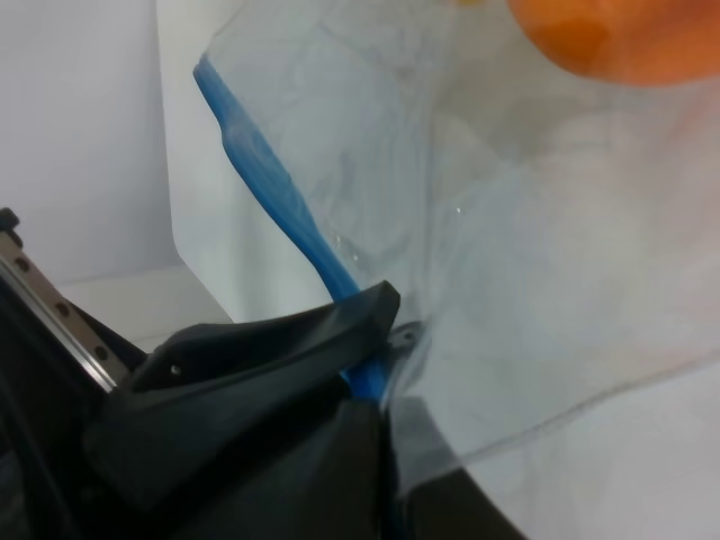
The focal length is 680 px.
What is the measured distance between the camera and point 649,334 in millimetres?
257

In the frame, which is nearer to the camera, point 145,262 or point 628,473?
point 628,473

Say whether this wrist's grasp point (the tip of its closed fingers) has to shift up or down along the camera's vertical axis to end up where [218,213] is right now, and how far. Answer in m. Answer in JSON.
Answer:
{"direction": "up", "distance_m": 0.085}

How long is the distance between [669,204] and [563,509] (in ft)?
0.460

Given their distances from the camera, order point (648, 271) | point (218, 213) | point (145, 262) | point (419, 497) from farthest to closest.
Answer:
point (145, 262)
point (218, 213)
point (648, 271)
point (419, 497)

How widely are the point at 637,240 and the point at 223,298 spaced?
1.634 ft

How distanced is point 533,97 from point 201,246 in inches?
19.49

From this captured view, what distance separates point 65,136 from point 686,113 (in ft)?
2.269

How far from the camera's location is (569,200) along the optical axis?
27.6 cm

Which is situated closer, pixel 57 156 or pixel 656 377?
pixel 656 377

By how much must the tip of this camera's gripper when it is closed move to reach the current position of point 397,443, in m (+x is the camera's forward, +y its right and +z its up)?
(-0.021, 0.003, 0.005)

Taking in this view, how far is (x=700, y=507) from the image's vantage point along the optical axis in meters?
0.257

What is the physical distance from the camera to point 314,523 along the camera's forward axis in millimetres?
80

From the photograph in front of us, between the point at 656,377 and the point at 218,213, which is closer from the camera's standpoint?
the point at 656,377

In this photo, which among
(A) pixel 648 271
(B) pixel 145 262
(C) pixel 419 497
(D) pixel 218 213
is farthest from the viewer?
(B) pixel 145 262

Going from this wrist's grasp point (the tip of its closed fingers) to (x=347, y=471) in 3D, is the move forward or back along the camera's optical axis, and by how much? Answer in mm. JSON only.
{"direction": "back", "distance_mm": 29}

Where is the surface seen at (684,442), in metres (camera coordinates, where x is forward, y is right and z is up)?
(0.256, 0.119, -0.064)

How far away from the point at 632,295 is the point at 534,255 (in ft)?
0.148

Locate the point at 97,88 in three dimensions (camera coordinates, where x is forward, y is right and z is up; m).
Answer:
(0.747, -0.287, 0.197)

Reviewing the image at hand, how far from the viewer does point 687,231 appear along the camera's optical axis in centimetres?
23.8

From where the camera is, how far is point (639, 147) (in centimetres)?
24.8

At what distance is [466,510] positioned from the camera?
0.083m

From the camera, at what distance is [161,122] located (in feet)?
2.624

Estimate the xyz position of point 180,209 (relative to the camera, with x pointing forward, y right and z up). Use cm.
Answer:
(75.3, -20.0, 6.7)

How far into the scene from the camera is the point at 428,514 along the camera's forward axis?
3.25 inches

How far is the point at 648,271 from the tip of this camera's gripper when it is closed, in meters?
0.170

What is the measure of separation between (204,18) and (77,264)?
407 millimetres
